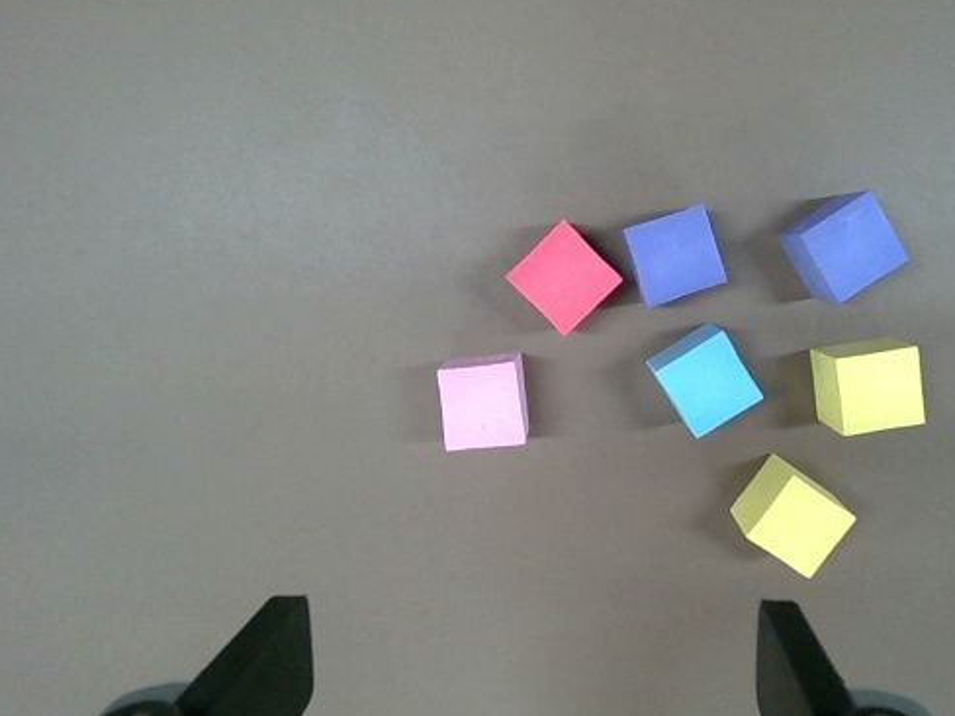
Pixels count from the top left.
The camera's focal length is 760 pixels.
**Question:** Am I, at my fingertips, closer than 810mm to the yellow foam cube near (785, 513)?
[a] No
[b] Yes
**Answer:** b

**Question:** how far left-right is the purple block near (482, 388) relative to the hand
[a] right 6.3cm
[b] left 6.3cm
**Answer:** b

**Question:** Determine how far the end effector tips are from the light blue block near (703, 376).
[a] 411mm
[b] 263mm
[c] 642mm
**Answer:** a

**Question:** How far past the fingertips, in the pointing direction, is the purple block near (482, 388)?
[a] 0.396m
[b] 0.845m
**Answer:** a

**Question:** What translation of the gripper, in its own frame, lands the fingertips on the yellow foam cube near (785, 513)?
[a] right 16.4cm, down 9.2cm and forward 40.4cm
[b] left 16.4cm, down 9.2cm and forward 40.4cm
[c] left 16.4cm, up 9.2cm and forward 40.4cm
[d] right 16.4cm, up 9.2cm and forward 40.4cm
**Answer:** a

